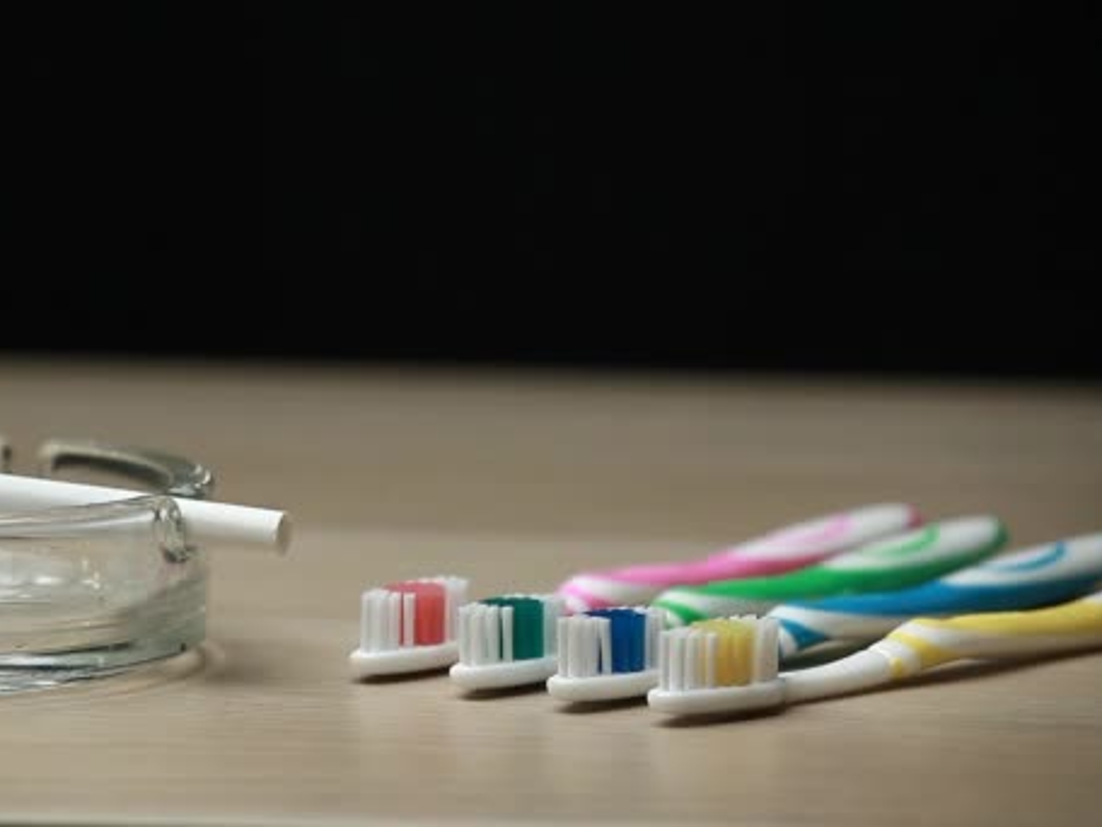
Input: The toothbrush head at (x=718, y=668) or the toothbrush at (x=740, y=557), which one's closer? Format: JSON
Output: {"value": "toothbrush head"}
